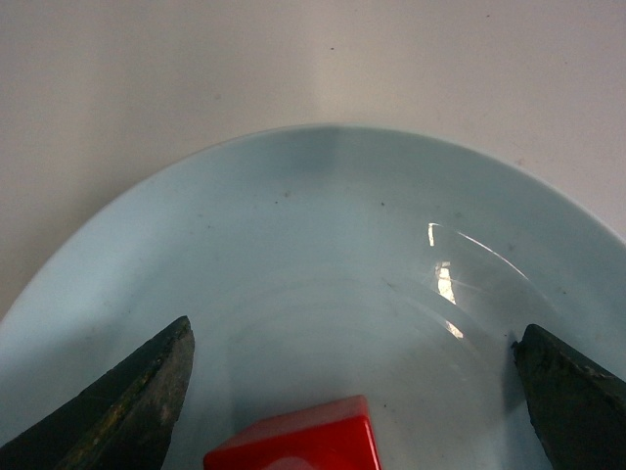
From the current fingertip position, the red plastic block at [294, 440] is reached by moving 0.01 m to the left, 0.00 m down and 0.03 m back.
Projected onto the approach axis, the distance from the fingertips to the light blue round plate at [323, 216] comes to 0.03 m.
